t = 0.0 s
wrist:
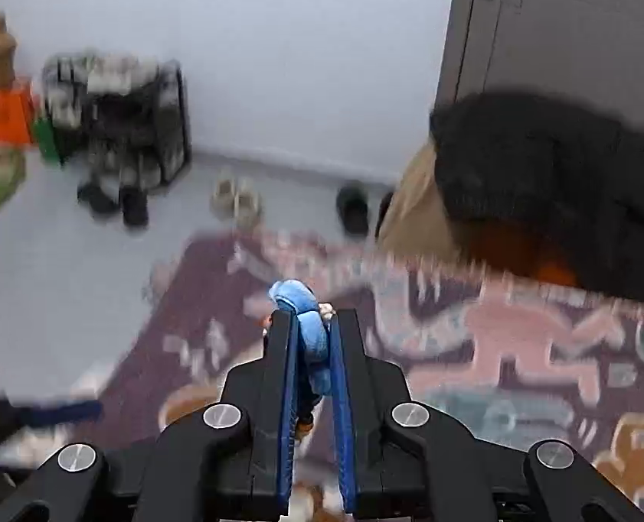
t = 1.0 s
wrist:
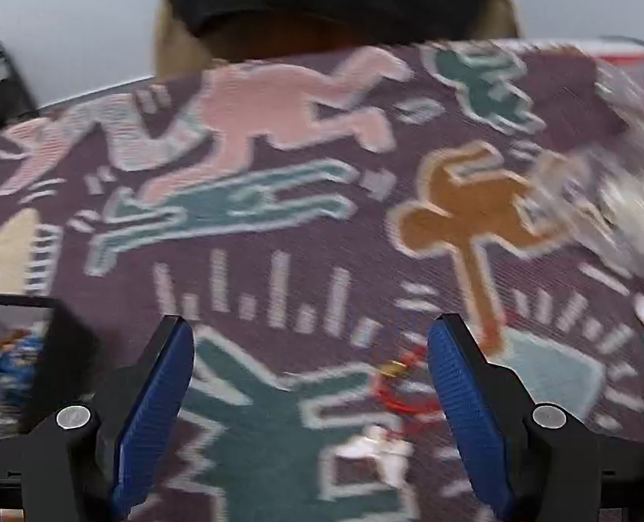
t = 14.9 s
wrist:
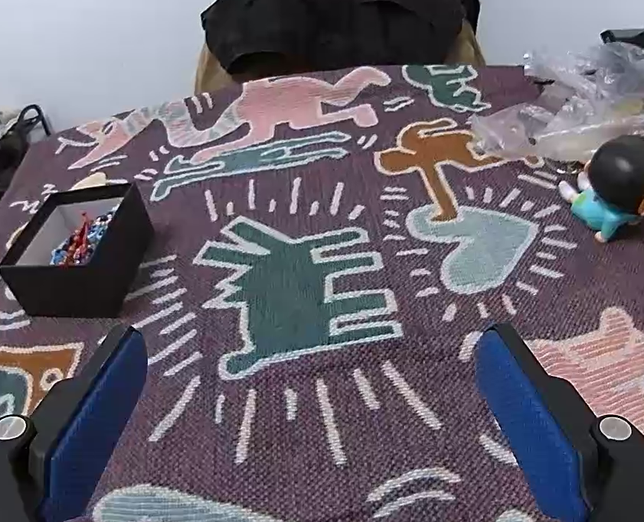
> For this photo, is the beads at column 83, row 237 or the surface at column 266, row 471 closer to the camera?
Comparing the beads at column 83, row 237 and the surface at column 266, row 471, the smaller distance from the camera belongs to the surface at column 266, row 471.
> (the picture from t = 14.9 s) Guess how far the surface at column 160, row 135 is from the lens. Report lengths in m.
As far as I can tell, the surface at column 160, row 135 is 0.60 meters from the camera.
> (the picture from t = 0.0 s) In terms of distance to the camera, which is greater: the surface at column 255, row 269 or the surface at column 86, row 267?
Of the surface at column 255, row 269 and the surface at column 86, row 267, the more distant from the viewpoint is the surface at column 86, row 267.
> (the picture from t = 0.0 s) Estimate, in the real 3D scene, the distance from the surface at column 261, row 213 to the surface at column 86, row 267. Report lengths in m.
Measured point to point, the surface at column 261, row 213 and the surface at column 86, row 267 are 0.69 meters apart.
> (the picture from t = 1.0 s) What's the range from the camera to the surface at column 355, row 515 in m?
In camera coordinates, the surface at column 355, row 515 has a depth of 0.24 meters.
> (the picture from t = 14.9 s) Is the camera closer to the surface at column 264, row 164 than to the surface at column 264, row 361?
no
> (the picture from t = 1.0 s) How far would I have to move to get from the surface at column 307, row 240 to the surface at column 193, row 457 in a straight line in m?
The surface at column 307, row 240 and the surface at column 193, row 457 are 0.17 meters apart.
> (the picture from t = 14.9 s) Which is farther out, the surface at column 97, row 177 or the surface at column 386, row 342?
Ranking the surface at column 97, row 177 and the surface at column 386, row 342 by depth, the farther comes out as the surface at column 97, row 177.
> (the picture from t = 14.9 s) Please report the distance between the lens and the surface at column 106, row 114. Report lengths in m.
The z-distance from the camera to the surface at column 106, row 114 is 1.79 meters.
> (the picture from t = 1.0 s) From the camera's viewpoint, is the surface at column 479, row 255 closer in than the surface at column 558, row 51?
yes
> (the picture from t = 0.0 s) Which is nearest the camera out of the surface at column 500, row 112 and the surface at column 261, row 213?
Of the two, the surface at column 500, row 112 and the surface at column 261, row 213, the one nearest the camera is the surface at column 500, row 112.
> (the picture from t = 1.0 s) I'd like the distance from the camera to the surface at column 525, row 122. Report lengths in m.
The surface at column 525, row 122 appears at a camera distance of 0.40 meters.
